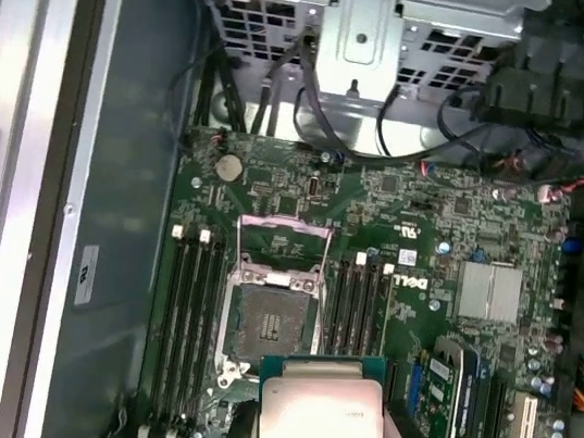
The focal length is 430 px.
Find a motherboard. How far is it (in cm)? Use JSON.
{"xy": [301, 250], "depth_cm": 33.0}
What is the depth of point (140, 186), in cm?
26.8
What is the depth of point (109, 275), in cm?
24.6
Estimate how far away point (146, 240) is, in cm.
29.6
